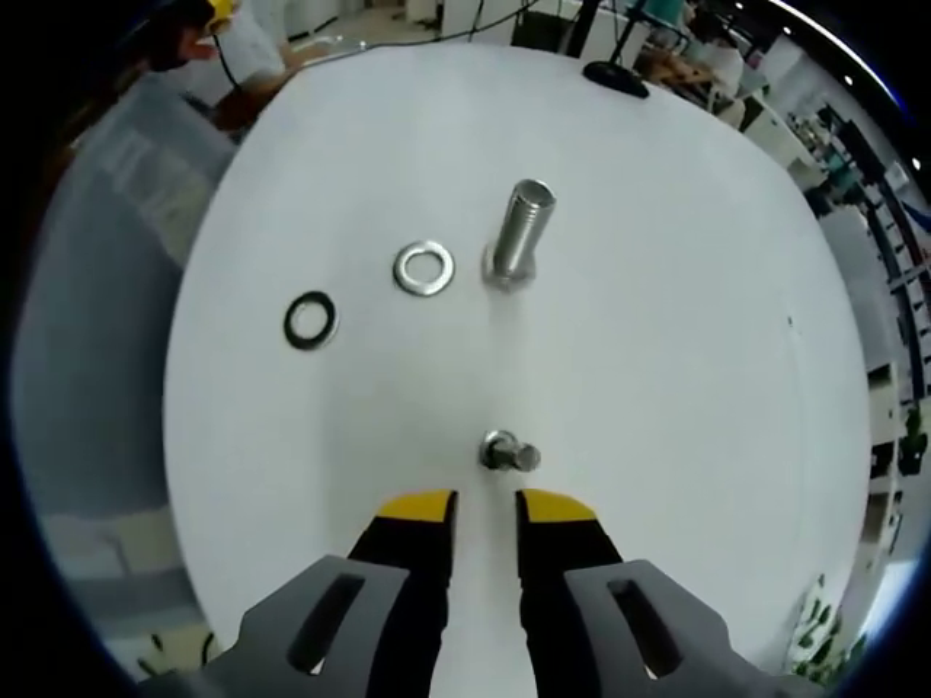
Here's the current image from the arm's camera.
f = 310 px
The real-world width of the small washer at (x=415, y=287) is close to 3.6 centimeters.
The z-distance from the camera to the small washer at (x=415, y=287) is 16.7 centimeters.
